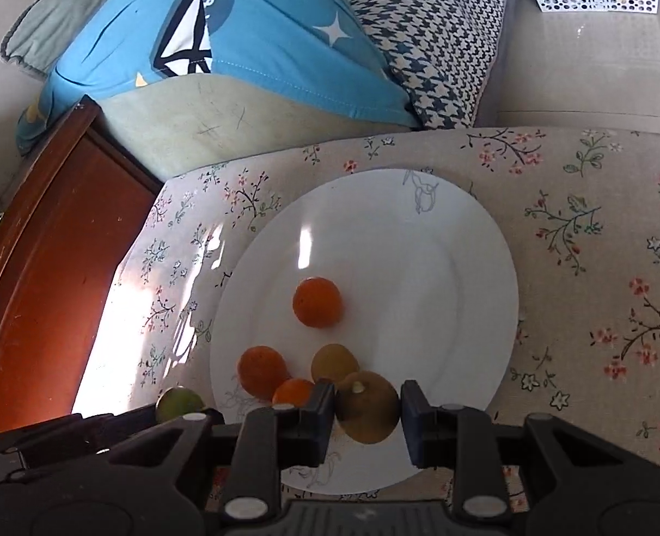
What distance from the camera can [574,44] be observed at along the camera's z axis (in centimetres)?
73.3

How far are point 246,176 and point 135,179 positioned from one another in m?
0.19

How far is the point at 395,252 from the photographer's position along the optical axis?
0.24 meters

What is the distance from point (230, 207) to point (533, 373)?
0.967 feet

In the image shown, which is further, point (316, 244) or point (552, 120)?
point (552, 120)

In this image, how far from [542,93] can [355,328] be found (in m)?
0.76

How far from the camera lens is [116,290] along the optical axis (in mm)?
421

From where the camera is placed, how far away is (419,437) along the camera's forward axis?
9.4cm

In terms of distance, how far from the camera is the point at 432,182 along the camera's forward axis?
242 millimetres

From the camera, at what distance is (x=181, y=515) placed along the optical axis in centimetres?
5.1

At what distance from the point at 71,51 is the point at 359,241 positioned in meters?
0.37

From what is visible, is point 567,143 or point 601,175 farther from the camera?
point 567,143

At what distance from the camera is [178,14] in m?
0.25

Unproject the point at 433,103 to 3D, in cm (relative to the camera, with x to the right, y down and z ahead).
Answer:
(9.6, -15.8, 35.5)

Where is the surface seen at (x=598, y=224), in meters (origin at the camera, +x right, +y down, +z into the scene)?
(0.149, -0.027, 0.191)

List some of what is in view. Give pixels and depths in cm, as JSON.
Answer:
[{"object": "round white ceramic plate", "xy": [424, 265], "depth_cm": 23.0}, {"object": "beige floral cloth", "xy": [615, 265], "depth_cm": 17.6}, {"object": "brown-yellow round fruit", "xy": [368, 406], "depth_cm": 12.8}]

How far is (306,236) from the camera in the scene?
0.29 meters

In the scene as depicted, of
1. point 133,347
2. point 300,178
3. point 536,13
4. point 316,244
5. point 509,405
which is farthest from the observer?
point 536,13
